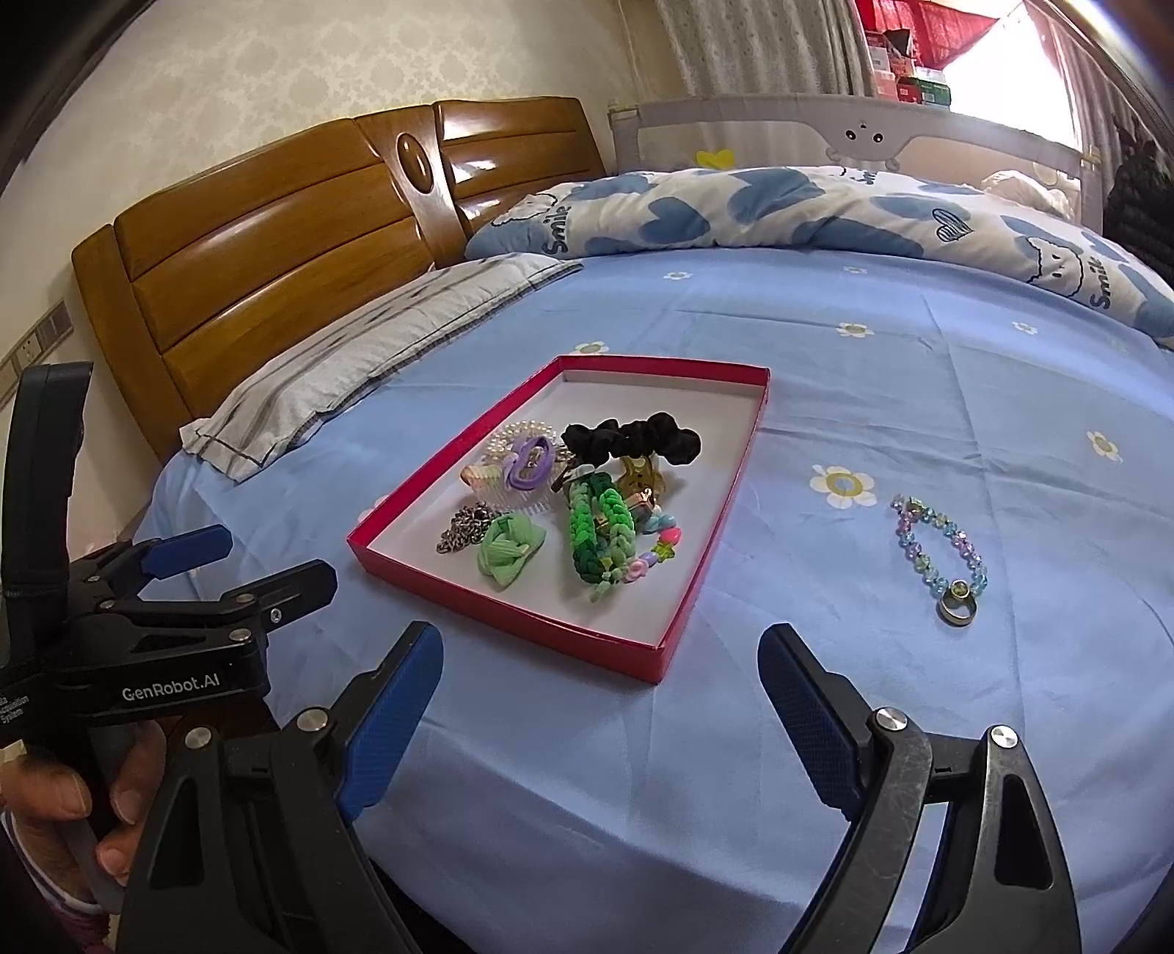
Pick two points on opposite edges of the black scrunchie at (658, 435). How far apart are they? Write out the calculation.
Actual size ≈ 8.3 cm
Edges: (563, 440), (699, 438)
Size in the image = sqrt((699 - 563)^2 + (440 - 438)^2) = 136 px
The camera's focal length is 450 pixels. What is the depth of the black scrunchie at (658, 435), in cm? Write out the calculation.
Depth = focal length * actual size / size in the image = 450 * 8.3 / 136 = 27.5 cm
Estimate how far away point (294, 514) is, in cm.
35.5
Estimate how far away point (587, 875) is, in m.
0.126
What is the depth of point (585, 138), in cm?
137.2
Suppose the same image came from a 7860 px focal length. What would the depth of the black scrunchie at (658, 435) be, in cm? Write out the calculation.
Depth = focal length * actual size / size in the image = 7860 * 8.3 / 136 = 479.7 cm
